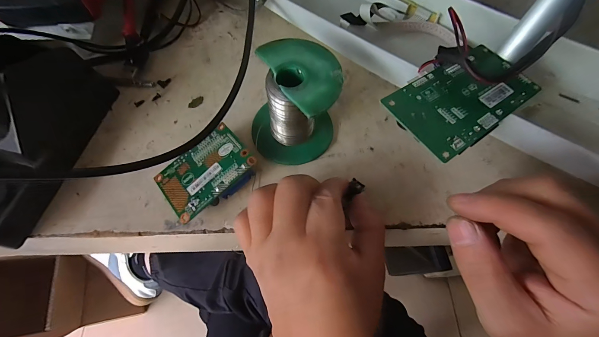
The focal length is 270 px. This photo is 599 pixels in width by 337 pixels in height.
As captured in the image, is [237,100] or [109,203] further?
[237,100]

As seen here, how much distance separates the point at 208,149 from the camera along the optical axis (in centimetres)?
21.9

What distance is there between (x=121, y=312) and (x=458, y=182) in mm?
869

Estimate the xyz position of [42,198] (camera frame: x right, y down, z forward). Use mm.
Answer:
(-196, 23, 209)

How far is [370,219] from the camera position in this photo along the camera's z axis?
0.190 metres

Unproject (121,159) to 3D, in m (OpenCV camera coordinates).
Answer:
(-0.147, -0.007, 0.226)

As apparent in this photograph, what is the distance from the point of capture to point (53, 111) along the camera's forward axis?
20.7 cm

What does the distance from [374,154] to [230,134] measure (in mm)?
121

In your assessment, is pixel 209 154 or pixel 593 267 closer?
pixel 593 267

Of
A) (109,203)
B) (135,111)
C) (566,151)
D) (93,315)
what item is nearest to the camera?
(566,151)

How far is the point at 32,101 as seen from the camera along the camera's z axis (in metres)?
0.193

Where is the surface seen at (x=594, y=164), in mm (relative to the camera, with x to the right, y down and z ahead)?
(185, -2, 172)

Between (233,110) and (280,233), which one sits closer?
(280,233)

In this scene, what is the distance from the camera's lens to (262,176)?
22.6cm

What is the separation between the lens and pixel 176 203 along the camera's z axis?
20.5 cm

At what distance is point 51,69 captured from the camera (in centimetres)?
20.3

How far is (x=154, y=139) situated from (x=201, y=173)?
0.063 metres

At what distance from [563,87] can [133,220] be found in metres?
0.369

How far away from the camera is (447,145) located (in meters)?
0.162

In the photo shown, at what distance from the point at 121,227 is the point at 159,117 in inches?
3.88

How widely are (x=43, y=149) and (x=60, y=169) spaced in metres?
0.019

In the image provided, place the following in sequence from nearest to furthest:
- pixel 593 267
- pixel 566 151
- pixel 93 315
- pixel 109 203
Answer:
pixel 593 267 < pixel 566 151 < pixel 109 203 < pixel 93 315

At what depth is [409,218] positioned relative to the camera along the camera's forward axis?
0.694ft
